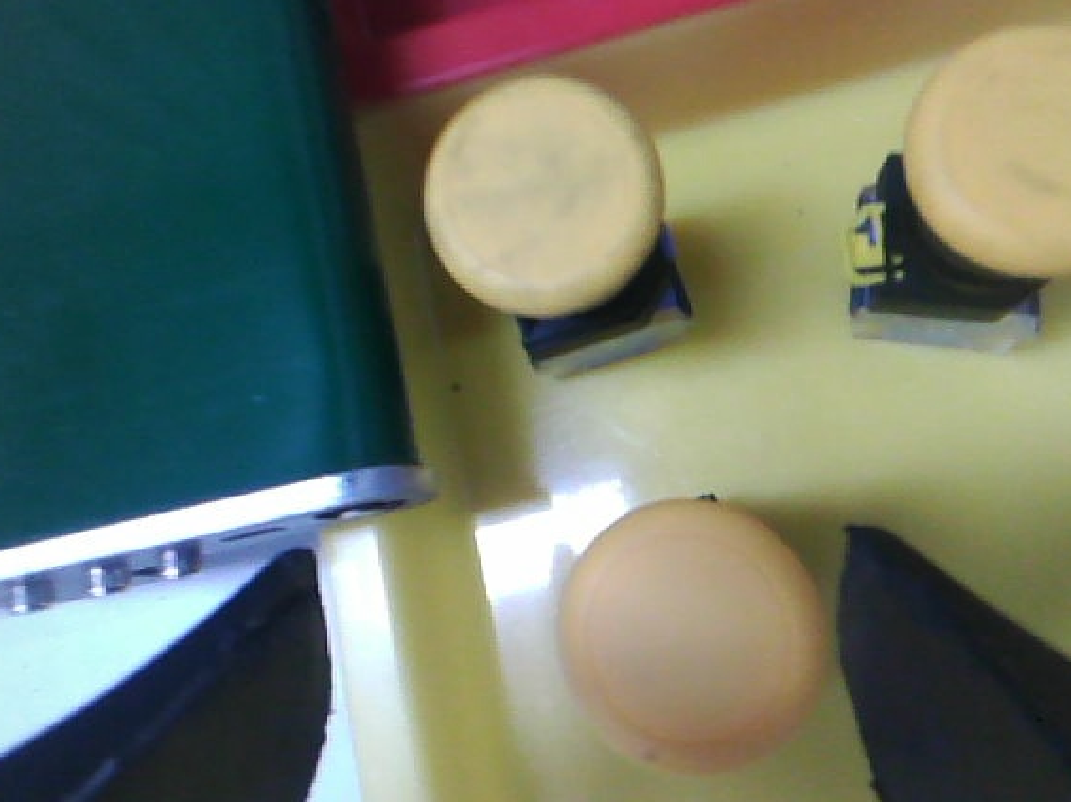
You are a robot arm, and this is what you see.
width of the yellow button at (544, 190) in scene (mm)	38
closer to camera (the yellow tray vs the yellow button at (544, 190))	yellow button
